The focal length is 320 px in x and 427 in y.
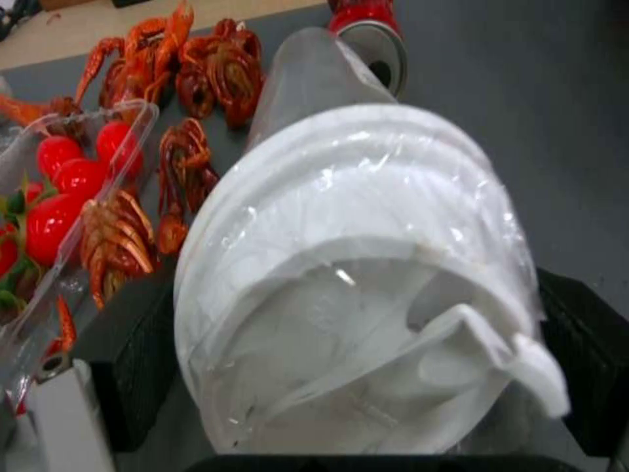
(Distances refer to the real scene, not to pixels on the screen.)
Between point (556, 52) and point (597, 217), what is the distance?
128mm

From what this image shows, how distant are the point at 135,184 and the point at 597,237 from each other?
25.2 centimetres

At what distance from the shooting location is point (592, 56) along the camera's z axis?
215 mm

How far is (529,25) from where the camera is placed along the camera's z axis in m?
0.25

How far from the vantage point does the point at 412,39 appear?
272 mm

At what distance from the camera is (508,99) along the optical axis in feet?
0.68

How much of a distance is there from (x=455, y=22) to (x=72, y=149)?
1.024ft

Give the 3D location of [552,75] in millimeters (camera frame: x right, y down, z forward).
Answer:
(161, -84, 212)

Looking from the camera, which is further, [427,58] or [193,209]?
[427,58]

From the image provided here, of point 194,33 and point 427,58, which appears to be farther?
point 194,33

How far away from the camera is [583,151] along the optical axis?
0.17 meters

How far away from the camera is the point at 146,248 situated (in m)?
0.15

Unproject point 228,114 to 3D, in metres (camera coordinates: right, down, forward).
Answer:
(-0.064, -0.071, 0.239)

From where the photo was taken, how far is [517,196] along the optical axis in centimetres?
16.3

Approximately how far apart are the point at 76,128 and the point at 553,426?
0.31 meters

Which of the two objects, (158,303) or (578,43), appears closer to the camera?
(158,303)

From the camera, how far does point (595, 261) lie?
13.7 cm

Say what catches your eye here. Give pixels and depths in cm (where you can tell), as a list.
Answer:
- cup (354, 282)
- can (373, 39): 18.9 cm
